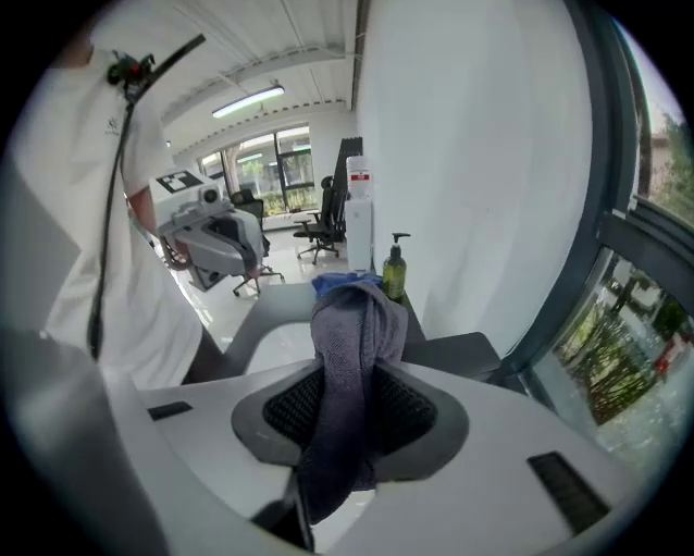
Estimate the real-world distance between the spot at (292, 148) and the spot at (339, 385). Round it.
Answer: 482 cm
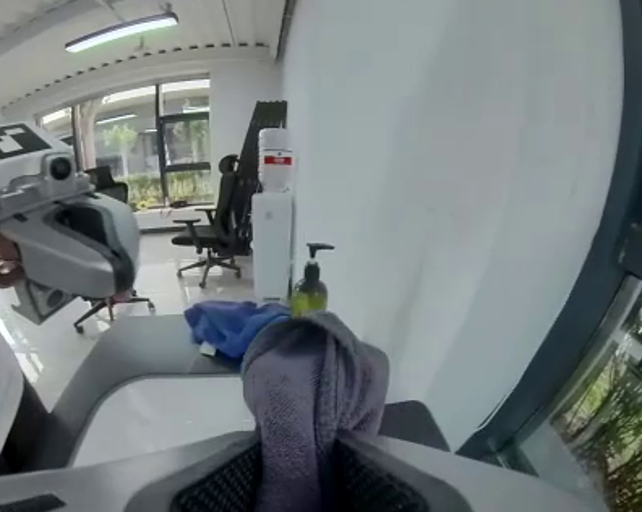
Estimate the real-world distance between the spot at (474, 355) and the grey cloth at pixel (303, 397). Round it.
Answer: 30 cm
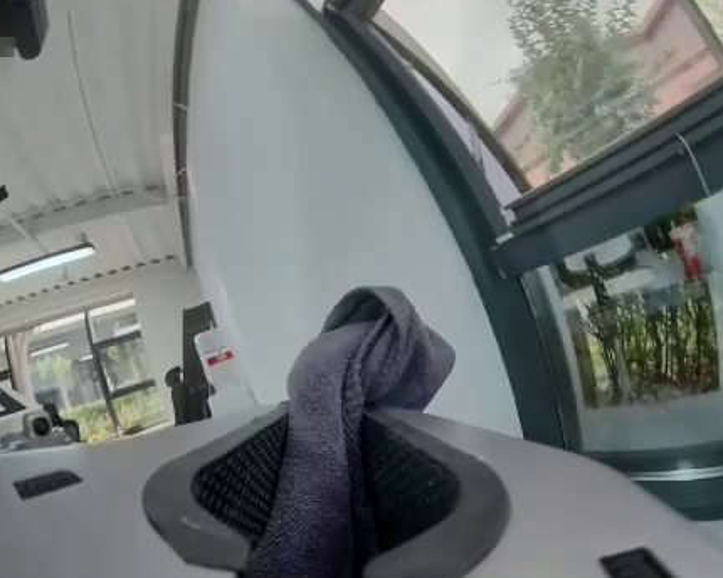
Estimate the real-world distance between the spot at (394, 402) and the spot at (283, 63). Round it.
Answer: 77 cm
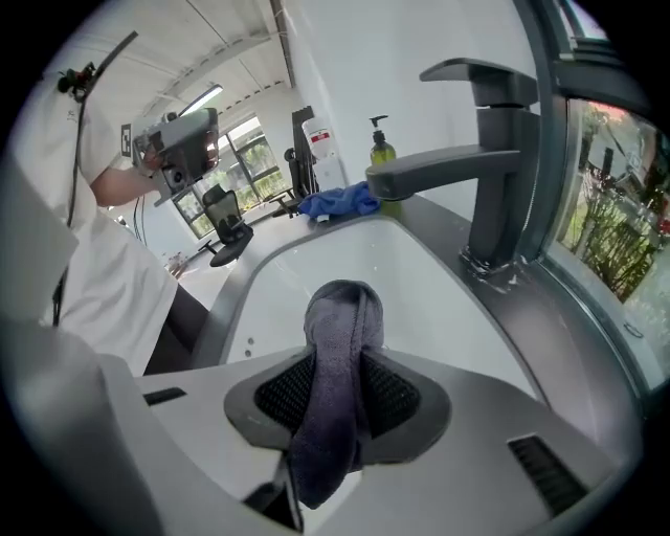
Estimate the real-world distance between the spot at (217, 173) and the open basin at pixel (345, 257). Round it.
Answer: 518 cm
